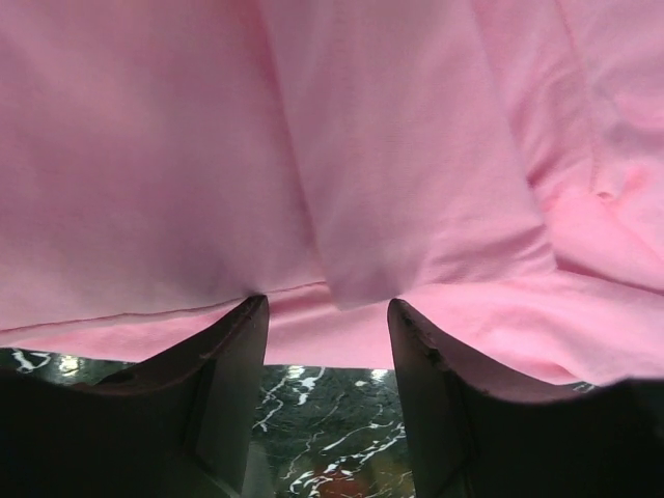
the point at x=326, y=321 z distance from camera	16.2 centimetres
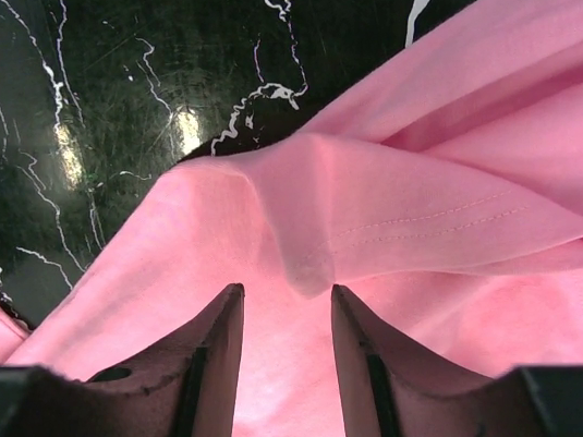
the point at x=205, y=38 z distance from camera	14.7 centimetres
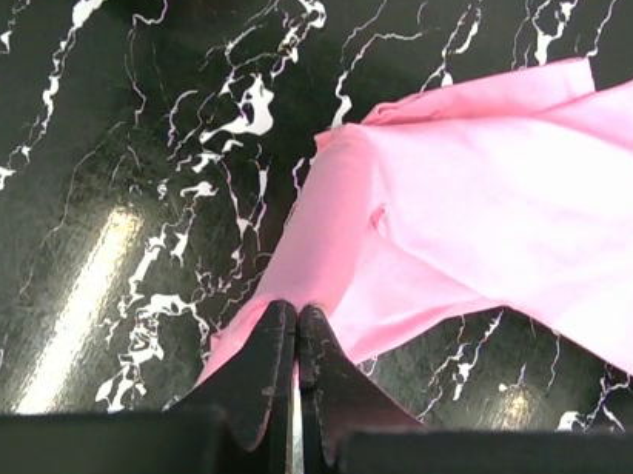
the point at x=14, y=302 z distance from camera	37.4 centimetres
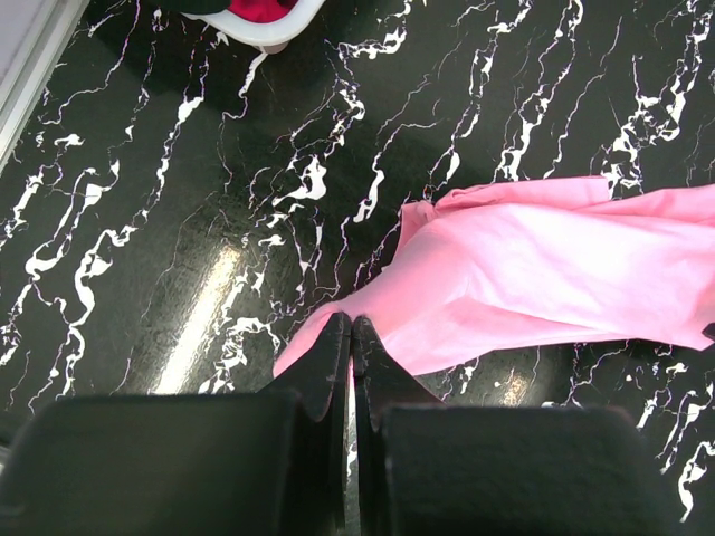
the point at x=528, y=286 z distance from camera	36.4 centimetres
